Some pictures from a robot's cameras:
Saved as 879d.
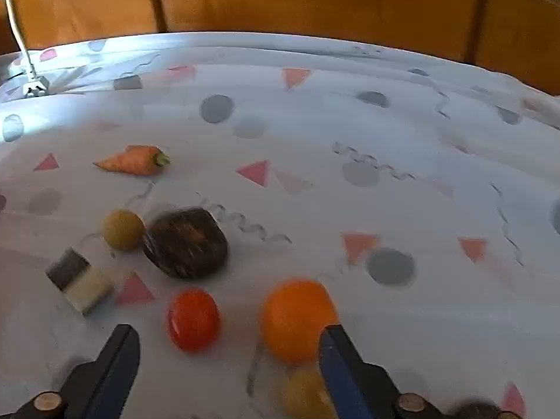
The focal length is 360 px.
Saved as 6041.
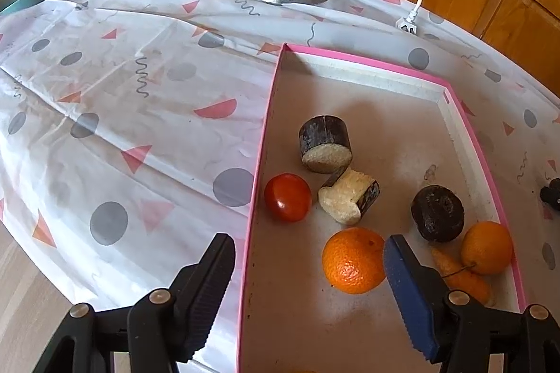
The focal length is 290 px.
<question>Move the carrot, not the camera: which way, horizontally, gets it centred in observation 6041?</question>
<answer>left</answer>
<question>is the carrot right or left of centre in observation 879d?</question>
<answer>left</answer>
